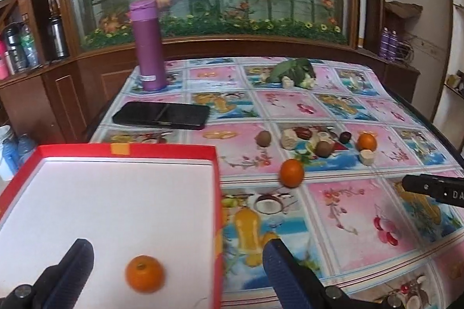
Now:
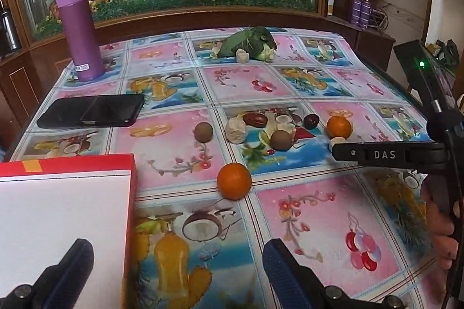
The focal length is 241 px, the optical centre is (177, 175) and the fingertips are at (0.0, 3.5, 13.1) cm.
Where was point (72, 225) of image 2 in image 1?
[158, 198]
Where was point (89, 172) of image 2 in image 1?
[174, 159]
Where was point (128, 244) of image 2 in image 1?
[216, 211]
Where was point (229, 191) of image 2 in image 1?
[288, 179]
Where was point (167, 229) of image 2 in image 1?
[242, 204]
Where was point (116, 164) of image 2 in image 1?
[201, 154]
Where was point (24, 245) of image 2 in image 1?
[110, 212]
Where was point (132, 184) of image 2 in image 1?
[215, 170]
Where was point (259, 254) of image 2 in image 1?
[312, 226]
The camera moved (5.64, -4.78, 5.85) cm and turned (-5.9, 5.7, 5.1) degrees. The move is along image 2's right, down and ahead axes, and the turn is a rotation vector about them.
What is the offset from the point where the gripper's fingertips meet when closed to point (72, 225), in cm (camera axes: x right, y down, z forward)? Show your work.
In image 1: (158, 198)
Lens distortion: too large to triangulate
Depth by eye ≈ 21.2 cm
Right of the camera ≈ -10.0 cm
Down from the camera ≈ 4.7 cm
Offset = (right, down, depth) − fingertips = (-10.0, 4.7, 21.2) − (0.0, 3.5, 13.1) = (-10.0, 1.2, 8.1) cm
Would the fingertips close on that exact spot? no
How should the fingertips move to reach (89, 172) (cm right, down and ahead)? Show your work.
In image 1: (174, 159)
Lens distortion: too large to triangulate
Depth by eye ≈ 25.0 cm
Right of the camera ≈ -9.6 cm
Down from the camera ≈ -0.4 cm
Offset = (right, down, depth) − fingertips = (-9.6, -0.4, 25.0) − (0.0, 3.5, 13.1) = (-9.6, -3.9, 11.9) cm
Would the fingertips close on that exact spot? no
